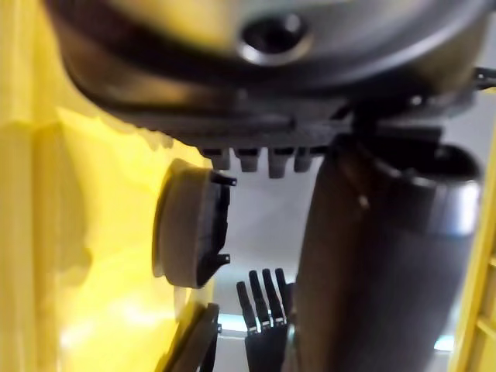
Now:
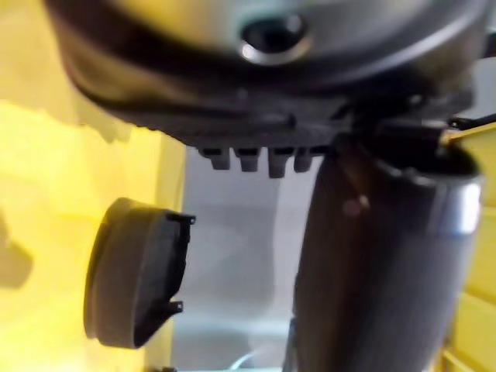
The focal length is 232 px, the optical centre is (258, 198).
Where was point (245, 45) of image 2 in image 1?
moved
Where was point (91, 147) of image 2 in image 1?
hidden
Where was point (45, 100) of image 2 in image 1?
hidden
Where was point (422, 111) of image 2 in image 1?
on the gripper
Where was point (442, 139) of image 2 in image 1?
on the gripper
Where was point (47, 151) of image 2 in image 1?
hidden
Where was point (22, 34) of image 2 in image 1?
out of view
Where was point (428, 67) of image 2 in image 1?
on the gripper
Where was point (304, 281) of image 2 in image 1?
on the gripper
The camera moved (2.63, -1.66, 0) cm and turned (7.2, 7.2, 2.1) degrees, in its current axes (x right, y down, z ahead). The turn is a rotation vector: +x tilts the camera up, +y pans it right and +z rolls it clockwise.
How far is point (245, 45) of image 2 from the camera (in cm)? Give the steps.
Same point in image 1: it moved, so can't triangulate
Depth by eye: about 4.3 cm
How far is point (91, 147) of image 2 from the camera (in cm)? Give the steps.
Same point in image 1: hidden, so can't triangulate
Depth by eye: about 20.5 cm
